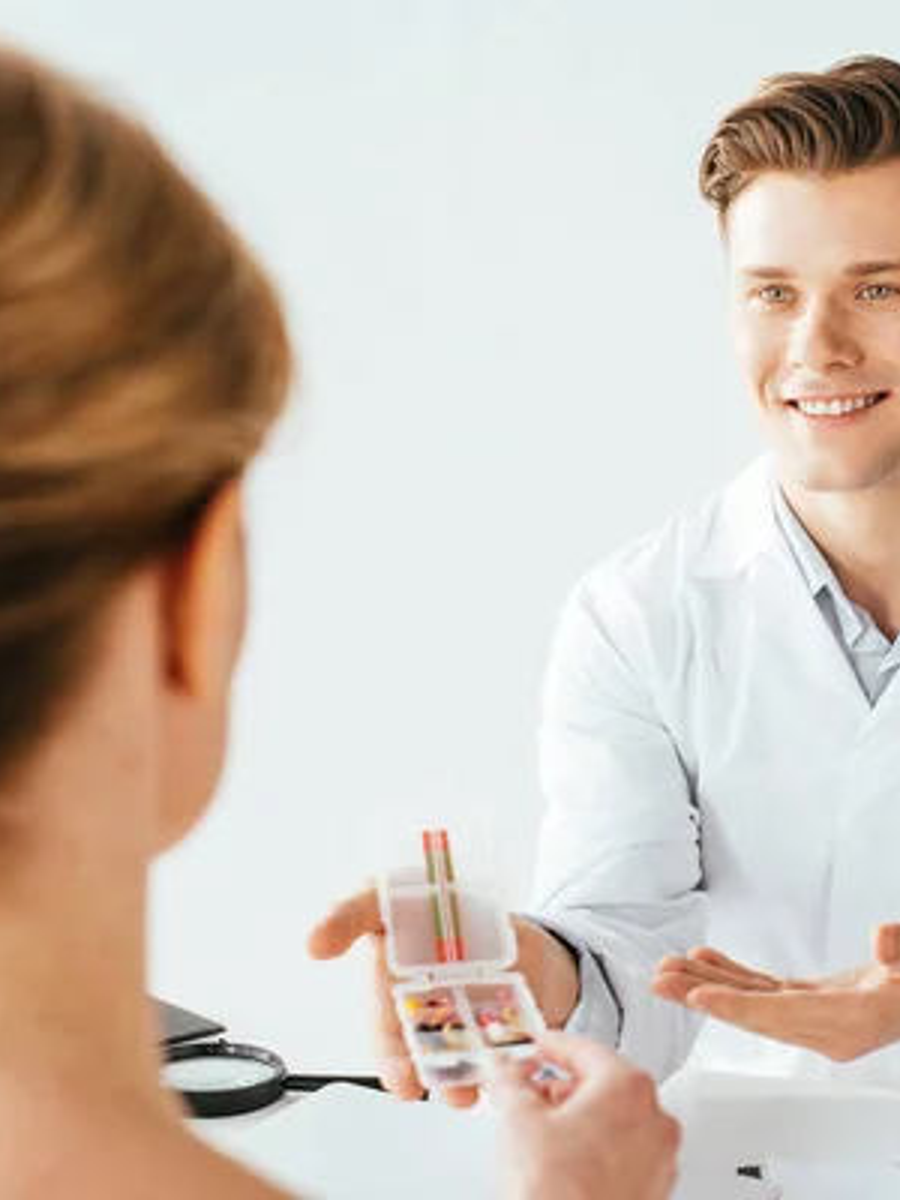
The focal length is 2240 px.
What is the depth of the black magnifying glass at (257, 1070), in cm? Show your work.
Opposite edges: (154, 1007), (382, 1089)
True size ≈ 17.5 cm
Apparent size = √((382 − 154)² + (1089 − 1007)²) = 242 px
Distance from the camera = focal length × true size ÷ apparent size = 2240 × 17.5 ÷ 242 = 162.0 cm
